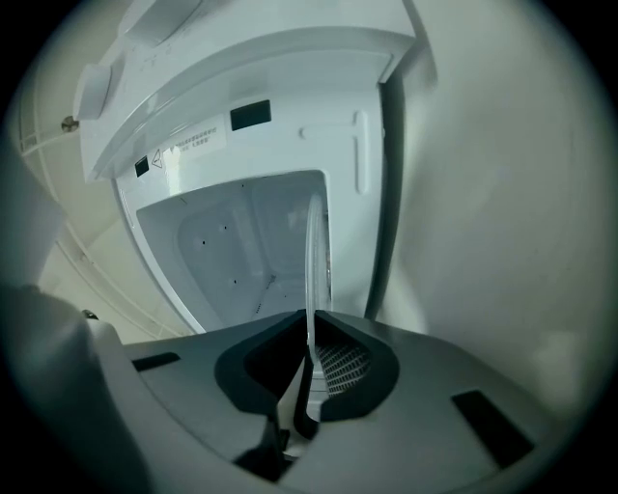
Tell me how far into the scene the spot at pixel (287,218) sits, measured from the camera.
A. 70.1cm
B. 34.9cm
B.
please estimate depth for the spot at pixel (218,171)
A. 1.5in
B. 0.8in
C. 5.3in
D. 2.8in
D.
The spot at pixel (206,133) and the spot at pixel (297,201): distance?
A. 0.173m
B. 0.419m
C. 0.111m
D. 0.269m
D.
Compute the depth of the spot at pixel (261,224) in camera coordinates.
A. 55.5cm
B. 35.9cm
B.
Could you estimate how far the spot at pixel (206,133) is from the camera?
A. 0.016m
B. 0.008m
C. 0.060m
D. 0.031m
C.
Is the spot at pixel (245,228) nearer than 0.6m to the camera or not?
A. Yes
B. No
A.
